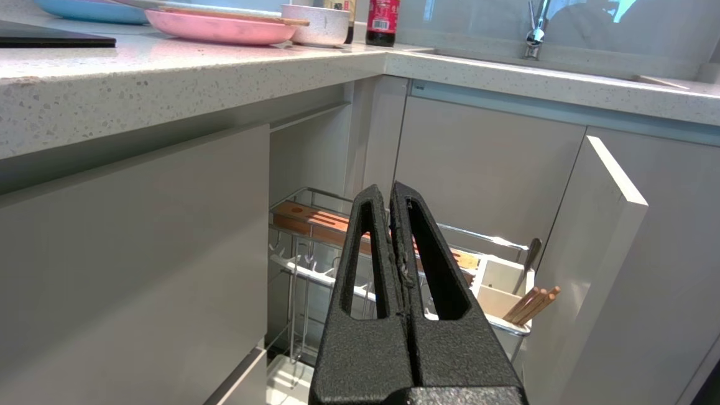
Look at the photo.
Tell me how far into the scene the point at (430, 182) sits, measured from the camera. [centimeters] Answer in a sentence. The camera sees the point at (430, 182) at a depth of 82.1 cm.
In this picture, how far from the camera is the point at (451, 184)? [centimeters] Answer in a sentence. The point at (451, 184) appears at a camera distance of 80.7 cm.
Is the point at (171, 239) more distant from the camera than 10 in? yes
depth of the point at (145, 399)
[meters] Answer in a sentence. From the viewpoint of this photo, the point at (145, 399) is 0.391 m away.
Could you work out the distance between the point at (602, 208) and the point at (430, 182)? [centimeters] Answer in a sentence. The direct distance between the point at (602, 208) and the point at (430, 182) works out to 39.7 cm.
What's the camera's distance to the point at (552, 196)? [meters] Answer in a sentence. The point at (552, 196) sits 0.745 m from the camera.
